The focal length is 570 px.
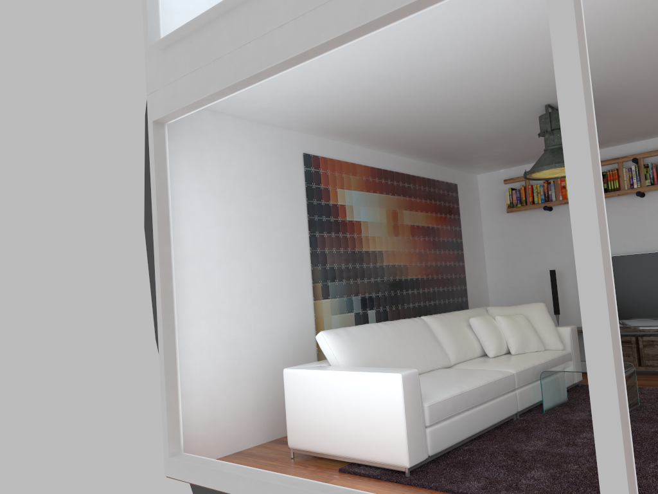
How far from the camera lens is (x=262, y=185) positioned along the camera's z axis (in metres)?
4.58

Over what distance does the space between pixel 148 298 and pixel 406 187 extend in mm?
2900

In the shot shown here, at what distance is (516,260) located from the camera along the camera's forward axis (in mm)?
7182

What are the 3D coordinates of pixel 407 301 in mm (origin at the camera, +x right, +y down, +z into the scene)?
(822, 567, 5952)

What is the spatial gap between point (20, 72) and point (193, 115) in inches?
64.5

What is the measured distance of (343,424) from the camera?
3.52 m

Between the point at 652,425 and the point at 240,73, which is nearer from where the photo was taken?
the point at 240,73

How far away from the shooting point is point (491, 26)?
10.5 ft

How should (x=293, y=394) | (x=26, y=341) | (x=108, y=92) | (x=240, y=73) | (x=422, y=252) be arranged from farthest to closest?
(x=422, y=252)
(x=108, y=92)
(x=26, y=341)
(x=293, y=394)
(x=240, y=73)

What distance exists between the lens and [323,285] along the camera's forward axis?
498 cm

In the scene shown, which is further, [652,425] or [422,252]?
[422,252]

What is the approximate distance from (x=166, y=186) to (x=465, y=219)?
4464 mm

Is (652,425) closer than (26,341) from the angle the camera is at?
Yes

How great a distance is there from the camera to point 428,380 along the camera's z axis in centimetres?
409

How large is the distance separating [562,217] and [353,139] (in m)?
3.03

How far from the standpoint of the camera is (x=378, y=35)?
3211mm

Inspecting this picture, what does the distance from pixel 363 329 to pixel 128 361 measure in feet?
7.50

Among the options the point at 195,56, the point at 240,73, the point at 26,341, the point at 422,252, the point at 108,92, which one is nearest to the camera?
the point at 240,73

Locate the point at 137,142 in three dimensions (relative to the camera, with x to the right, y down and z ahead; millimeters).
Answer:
(-1866, -1016, 5545)

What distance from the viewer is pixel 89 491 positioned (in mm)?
4409

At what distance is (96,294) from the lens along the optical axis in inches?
199

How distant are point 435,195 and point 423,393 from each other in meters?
3.44

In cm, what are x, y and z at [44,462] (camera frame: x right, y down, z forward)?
(-210, 159, 421)
